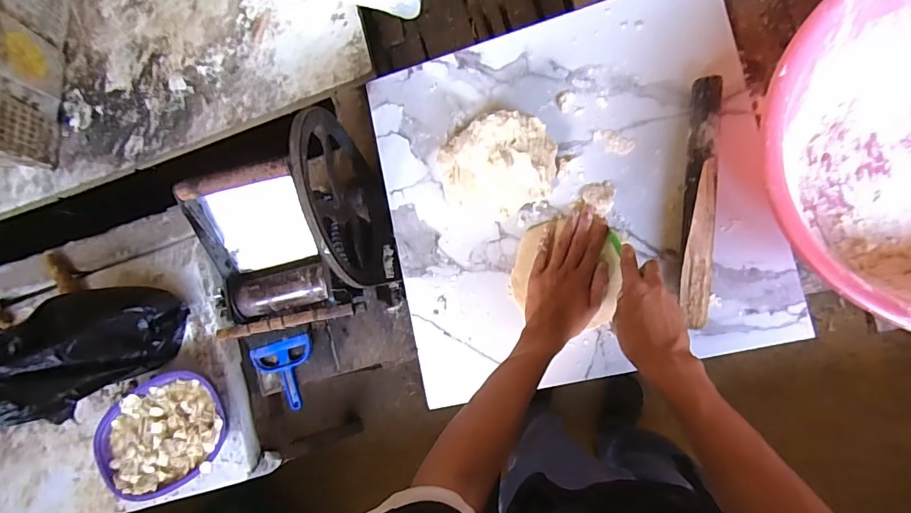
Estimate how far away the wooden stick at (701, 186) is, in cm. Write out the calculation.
Endpoints: (707, 75), (693, 327)
Physical size: about 31.2 cm
Size in pixels = sqrt((707 - 693)^2 + (327 - 75)^2) = 252 px
Focal length: about 450 px
Distance from the camera = focal length * physical size / size in pixels = 450 * 31.2 / 252 = 55.7 cm
